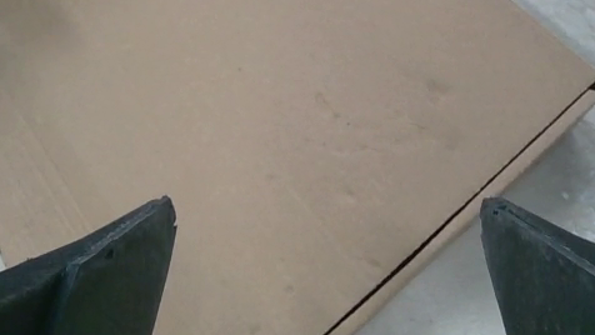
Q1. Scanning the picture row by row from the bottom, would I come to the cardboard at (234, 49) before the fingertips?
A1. no

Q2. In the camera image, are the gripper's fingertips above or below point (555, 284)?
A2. above

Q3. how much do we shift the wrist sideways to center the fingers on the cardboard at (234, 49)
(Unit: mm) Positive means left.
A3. 43

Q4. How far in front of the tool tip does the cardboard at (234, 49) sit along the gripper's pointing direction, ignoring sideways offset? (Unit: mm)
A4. 102

